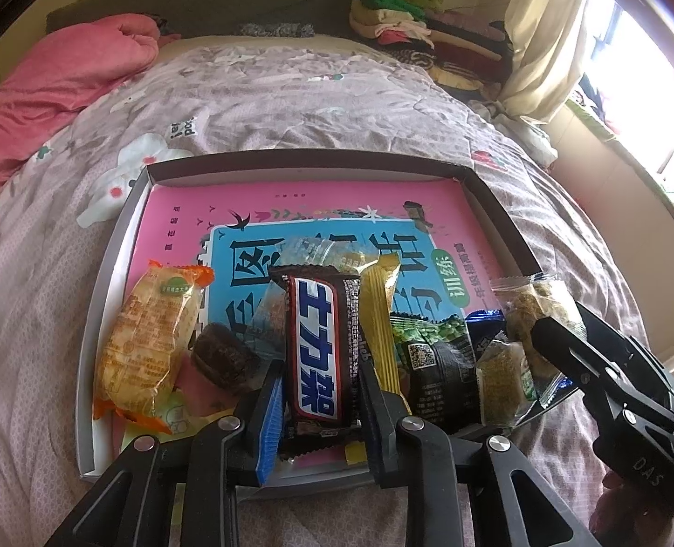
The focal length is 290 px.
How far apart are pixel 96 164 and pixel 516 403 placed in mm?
416

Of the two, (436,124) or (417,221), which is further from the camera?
(436,124)

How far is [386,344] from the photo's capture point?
0.132 meters

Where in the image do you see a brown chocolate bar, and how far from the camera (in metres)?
(318,343), 0.108 metres

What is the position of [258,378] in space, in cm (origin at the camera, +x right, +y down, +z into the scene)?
(-3.6, 4.8, 12.2)

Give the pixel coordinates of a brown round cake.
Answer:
[222, 357]

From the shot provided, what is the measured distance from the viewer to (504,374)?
11.5 cm

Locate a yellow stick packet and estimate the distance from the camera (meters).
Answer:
[379,320], 0.138 meters

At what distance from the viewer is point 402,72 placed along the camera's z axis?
2.268ft

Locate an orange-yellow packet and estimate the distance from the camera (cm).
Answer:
(148,343), 11.4 cm

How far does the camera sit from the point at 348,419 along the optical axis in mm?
105

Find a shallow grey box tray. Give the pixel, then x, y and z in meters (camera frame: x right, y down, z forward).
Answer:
(307, 160), at (-0.024, -0.096, 0.231)

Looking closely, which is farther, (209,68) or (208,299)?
(209,68)

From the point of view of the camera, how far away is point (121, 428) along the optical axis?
0.103 meters

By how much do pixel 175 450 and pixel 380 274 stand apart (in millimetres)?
126

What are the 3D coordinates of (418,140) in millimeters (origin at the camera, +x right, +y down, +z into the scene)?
(116, -189, 363)

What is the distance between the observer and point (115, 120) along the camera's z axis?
306 mm

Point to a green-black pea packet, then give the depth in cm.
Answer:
(432, 362), 13.5 cm

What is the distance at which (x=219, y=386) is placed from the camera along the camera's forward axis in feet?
0.391

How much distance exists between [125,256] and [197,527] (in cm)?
18.0

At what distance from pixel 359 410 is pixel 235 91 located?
485 mm

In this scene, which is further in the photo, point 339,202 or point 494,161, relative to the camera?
point 494,161

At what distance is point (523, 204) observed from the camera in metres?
0.306
